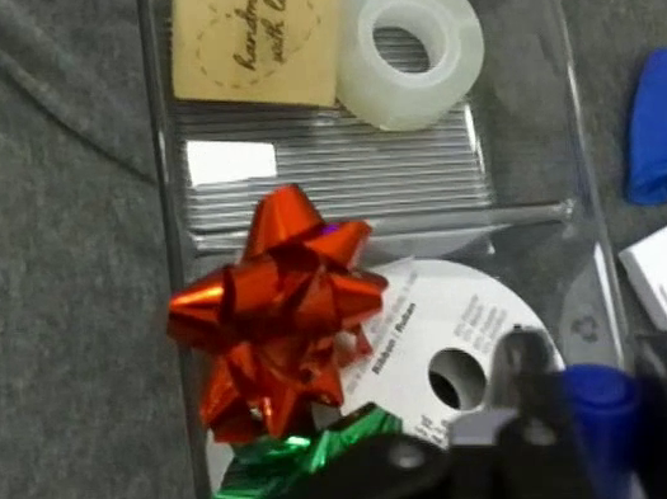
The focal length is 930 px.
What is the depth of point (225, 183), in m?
0.300
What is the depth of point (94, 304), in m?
0.280
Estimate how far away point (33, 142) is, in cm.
28.4
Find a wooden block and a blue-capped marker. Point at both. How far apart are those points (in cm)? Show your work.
Wooden block: at (259, 15), depth ≈ 28.3 cm
Blue-capped marker: at (607, 433), depth ≈ 15.4 cm
Offset across the image ≈ 13.5 cm
Depth offset = 28.3 − 15.4 = 12.9 cm
Straight-line distance = √(offset across the image² + depth offset²) = √(13.5² + 12.9²) = 18.7 cm
